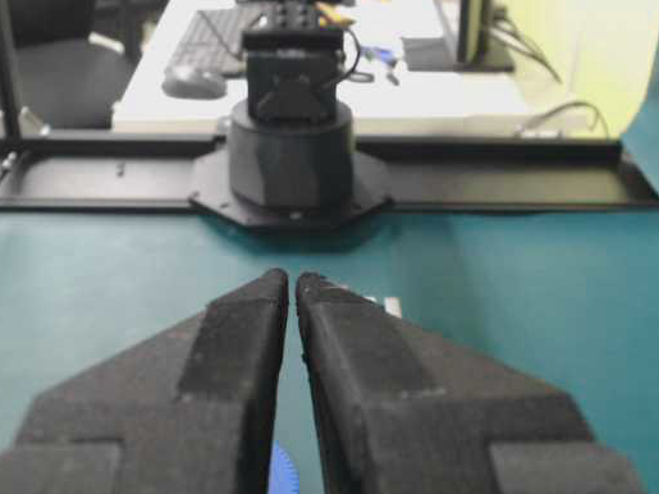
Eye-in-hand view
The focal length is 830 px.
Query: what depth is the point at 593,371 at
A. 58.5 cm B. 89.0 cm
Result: A
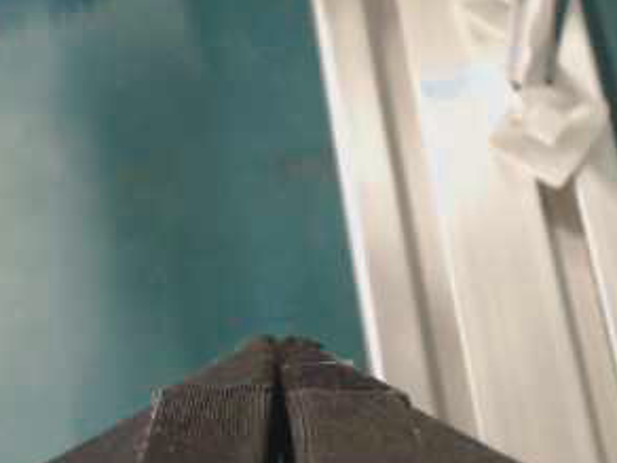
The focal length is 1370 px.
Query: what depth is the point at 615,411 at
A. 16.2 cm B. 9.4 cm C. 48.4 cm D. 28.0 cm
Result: D
